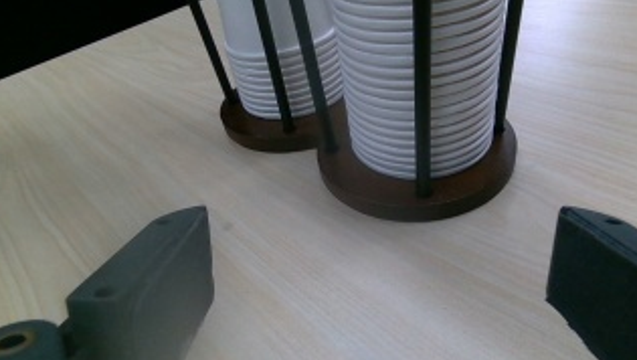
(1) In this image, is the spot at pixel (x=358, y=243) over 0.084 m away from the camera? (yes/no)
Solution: yes
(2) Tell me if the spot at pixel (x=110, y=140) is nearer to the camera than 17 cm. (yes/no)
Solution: no
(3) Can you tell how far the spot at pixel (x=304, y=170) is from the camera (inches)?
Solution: Looks like 10.1 in.
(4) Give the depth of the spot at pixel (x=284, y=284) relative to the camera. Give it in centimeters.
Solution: Approximately 19.4 cm.
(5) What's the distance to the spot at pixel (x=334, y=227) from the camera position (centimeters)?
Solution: 21.6 cm from the camera.
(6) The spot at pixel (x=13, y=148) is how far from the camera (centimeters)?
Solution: Approximately 35.0 cm.
